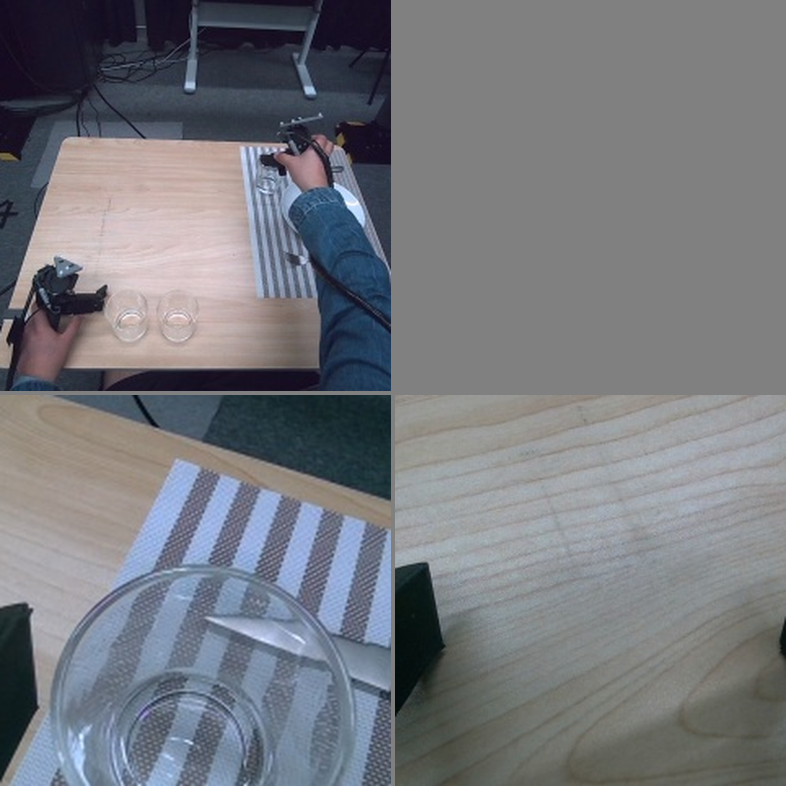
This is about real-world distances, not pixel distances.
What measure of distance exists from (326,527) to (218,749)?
0.125 meters

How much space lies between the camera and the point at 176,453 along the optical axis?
26.3 centimetres

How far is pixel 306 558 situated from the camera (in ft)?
0.778

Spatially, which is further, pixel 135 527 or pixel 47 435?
pixel 47 435

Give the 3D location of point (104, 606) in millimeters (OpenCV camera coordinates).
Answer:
(-24, 4, 125)

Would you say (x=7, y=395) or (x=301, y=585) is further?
(x=7, y=395)

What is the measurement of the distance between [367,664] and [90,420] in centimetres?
19.5

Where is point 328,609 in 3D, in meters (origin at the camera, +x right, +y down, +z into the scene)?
(0.062, 0.009, 0.225)

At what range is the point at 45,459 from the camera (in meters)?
0.254

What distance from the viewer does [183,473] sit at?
0.839 ft

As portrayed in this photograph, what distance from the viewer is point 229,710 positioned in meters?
0.195

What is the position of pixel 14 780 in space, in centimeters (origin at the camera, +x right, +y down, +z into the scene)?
(-7.0, 7.3, 17.9)

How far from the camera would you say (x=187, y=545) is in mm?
235

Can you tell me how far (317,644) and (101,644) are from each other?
0.059 meters

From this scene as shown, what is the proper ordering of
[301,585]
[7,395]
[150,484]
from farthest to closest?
[7,395], [150,484], [301,585]

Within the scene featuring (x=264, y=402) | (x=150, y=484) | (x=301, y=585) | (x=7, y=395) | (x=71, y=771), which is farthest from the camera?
(x=264, y=402)

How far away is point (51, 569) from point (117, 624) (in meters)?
0.101

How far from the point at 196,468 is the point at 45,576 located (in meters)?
0.099

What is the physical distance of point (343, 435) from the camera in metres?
1.201

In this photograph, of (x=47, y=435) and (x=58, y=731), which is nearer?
(x=58, y=731)

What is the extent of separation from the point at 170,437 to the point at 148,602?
0.159 m

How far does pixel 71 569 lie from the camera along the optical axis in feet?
0.736

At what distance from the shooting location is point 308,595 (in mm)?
228
